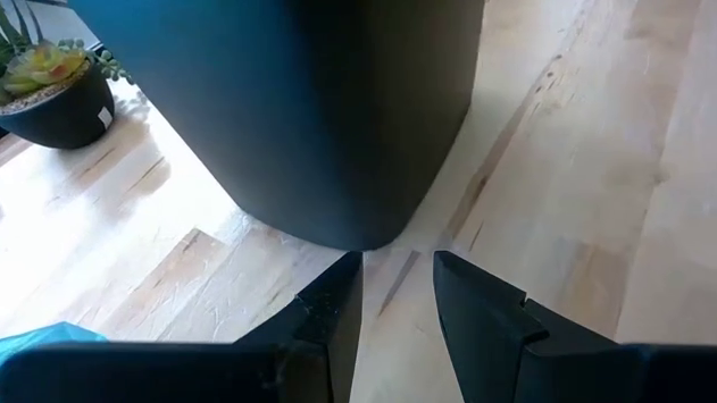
Quick one: depth of pixel (50, 159)? [cm]
Answer:
Approx. 36.4 cm.
Judging by depth only, is pixel (236, 253) nearer to the viewer than pixel (568, 67)? True or false?
Answer:
True.
Say the depth of pixel (443, 384). [cm]
Answer:
Approx. 17.9 cm.
depth of pixel (81, 202)
[cm]
Answer:
Approx. 31.4 cm.
